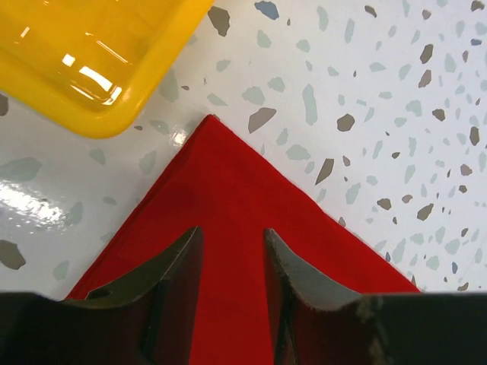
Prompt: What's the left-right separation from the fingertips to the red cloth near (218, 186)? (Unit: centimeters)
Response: left: 1.3 cm

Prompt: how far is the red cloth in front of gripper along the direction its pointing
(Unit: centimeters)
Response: 6.4 cm

